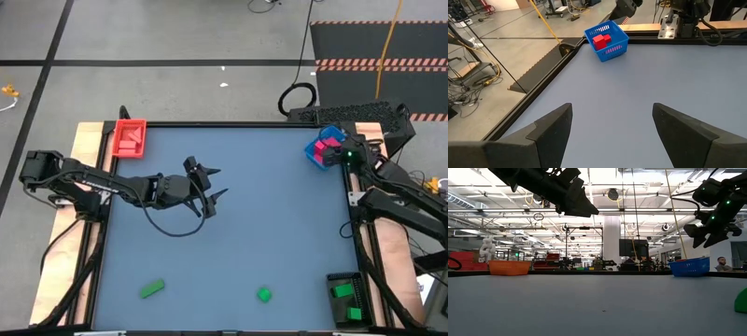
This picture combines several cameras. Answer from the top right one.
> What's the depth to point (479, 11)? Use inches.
Maybe 199.6 in.
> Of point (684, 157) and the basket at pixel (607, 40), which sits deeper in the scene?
the basket at pixel (607, 40)
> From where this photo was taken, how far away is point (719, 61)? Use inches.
Somewhere near 15.1 in.
